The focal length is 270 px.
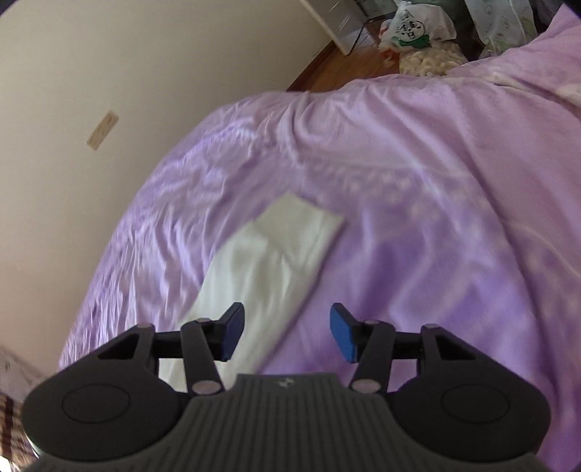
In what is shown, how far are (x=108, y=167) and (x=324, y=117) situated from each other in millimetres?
1618

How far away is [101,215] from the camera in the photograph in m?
1.447

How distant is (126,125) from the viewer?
1.384m

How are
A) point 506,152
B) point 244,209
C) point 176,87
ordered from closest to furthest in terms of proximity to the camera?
point 506,152 < point 244,209 < point 176,87

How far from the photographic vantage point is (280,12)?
1.566 metres

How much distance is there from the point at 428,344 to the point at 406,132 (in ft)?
0.716

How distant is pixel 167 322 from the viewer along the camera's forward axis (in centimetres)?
35.0

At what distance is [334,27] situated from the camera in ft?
5.790

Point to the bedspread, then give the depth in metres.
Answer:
[435, 217], 0.177 metres

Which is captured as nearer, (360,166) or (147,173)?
(360,166)

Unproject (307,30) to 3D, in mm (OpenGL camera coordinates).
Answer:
(162, 1784, -1750)

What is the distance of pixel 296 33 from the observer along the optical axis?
5.640 ft

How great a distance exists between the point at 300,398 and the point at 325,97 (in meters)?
0.431

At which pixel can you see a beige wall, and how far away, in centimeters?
[108, 73], 118.6 centimeters

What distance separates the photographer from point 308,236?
236 millimetres

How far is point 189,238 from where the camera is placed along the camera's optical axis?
1.298 feet

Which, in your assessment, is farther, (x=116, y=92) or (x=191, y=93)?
(x=191, y=93)

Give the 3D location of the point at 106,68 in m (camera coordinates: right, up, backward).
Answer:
(-1.159, 1.125, -1.164)

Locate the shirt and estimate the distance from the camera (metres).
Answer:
(264, 264), 0.243 metres

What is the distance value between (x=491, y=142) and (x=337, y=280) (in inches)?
6.67
